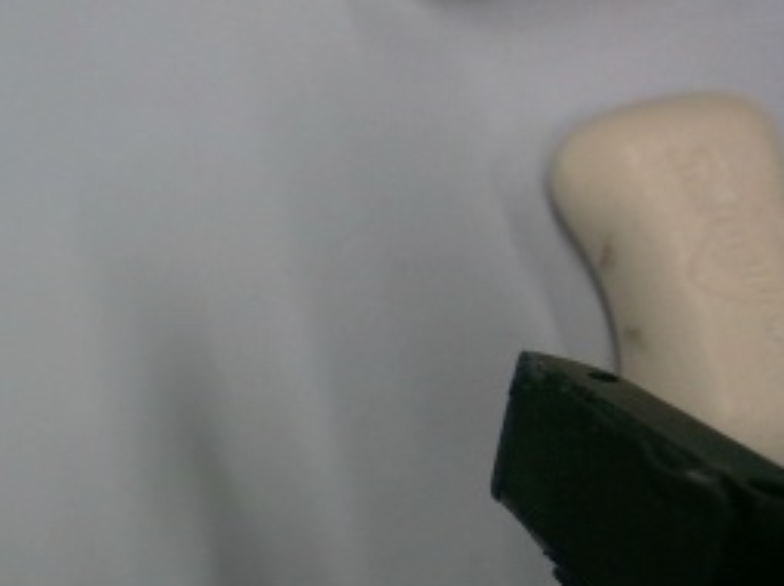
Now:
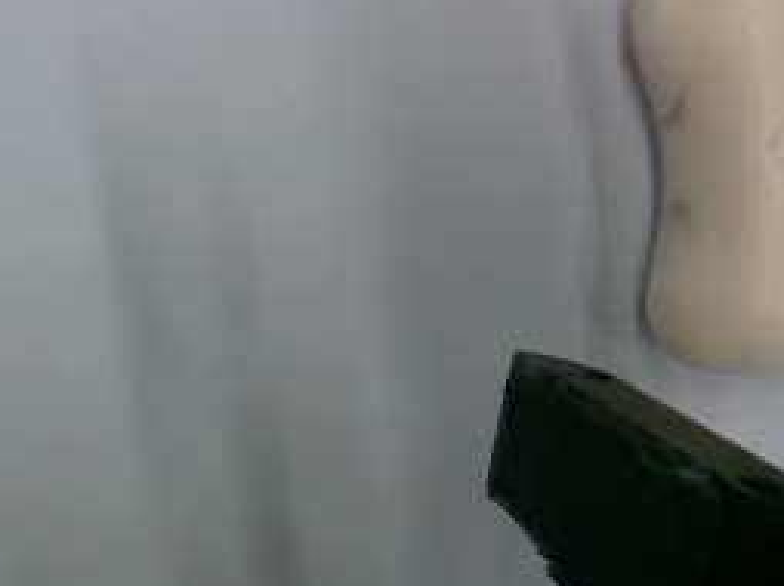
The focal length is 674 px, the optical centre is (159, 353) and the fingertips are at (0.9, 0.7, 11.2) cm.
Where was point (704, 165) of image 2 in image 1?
[641, 295]
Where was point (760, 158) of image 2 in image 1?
[684, 286]
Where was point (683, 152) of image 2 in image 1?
[621, 287]
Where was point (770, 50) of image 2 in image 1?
[666, 204]
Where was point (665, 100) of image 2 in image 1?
[596, 248]
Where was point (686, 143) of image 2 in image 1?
[622, 279]
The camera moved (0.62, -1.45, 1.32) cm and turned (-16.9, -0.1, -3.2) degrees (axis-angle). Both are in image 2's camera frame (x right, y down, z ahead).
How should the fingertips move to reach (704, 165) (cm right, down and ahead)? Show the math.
In image 1: (641, 295)
Lens distortion: small
Without the rotation = (641, 295) rotated by (16.9, 0.1, 3.2) degrees = (683, 113)
Disparity in y = 113 − 165 = -52 px
Pixels from centre = 113 − 353 = -240 px
Depth = (focal length × move down − pixels from centre × move ahead) / disparity = (674 × (-1.45) − (-240) × 1.32) / (-52) = (-977.3 − (-316.8)) / (-52) = -660.5 / (-52) = 12.7 cm
Right of the camera = (x − centre x) × depth / focal length = (704 − 159) × 12.7 / 674 = 10.3 cm
Down from the camera = (y − centre y) × depth / focal length = (165 − 353) × 12.7 / 674 = -3.5 cm
Offset = (right, down, depth) − fingertips = (10.3, -3.5, 12.7) − (0.9, 0.7, 11.2) = (9.4, -4.2, 1.5) cm
Between the fingers? no
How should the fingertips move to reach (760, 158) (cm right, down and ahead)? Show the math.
In image 1: (684, 286)
Lens distortion: small
Without the rotation = (684, 286) rotated by (16.9, 0.1, 3.2) degrees = (732, 106)
Disparity in y = 106 − 158 = -52 px
Pixels from centre = 106 − 353 = -247 px
Depth = (focal length × move down − pixels from centre × move ahead) / disparity = (674 × (-1.45) − (-247) × 1.32) / (-52) = (-977.3 − (-326.04)) / (-52) = -651.26 / (-52) = 12.5 cm
Right of the camera ≈ 11.3 cm
Down from the camera ≈ -3.7 cm
Offset = (right, down, depth) − fingertips = (11.3, -3.7, 12.5) − (0.9, 0.7, 11.2) = (10.4, -4.4, 1.3) cm
Between the fingers? no
